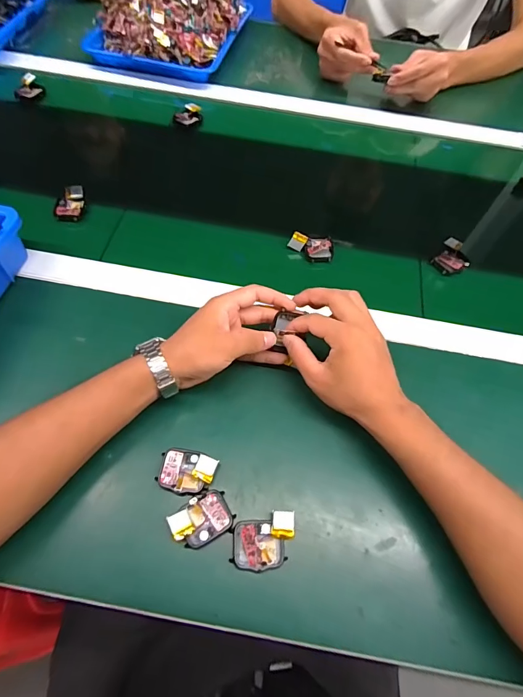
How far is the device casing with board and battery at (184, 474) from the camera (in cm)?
34.9
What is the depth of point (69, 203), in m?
0.50
